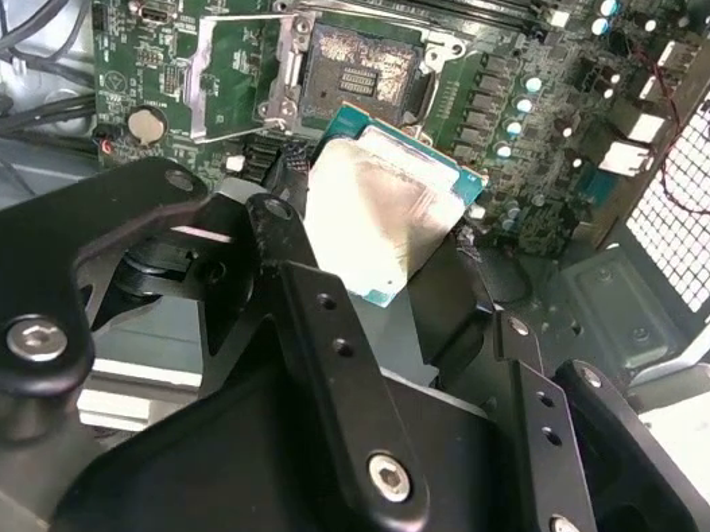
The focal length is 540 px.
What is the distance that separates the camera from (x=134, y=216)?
8.6cm

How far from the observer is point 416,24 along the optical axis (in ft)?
0.89

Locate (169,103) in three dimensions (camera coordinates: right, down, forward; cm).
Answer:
(-10.5, -9.2, 29.5)

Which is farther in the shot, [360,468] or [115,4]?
[115,4]

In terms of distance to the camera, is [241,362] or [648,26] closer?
[241,362]

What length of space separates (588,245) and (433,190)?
8.91 inches

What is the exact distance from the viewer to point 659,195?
28.3 centimetres

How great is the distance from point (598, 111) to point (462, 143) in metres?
0.08

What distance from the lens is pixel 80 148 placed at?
324mm

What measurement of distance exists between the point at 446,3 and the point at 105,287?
0.24 meters

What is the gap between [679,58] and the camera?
0.27 m

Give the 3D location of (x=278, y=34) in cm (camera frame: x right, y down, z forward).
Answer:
(-4.0, -12.2, 27.4)

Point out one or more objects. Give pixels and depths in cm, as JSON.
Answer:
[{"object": "cpu cover", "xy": [198, 78], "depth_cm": 23.6}]

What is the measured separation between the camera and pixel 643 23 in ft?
0.88

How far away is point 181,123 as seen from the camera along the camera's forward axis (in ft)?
0.99

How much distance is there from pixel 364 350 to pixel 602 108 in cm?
28.0

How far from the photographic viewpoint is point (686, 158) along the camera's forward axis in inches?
10.54

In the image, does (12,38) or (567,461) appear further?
(12,38)
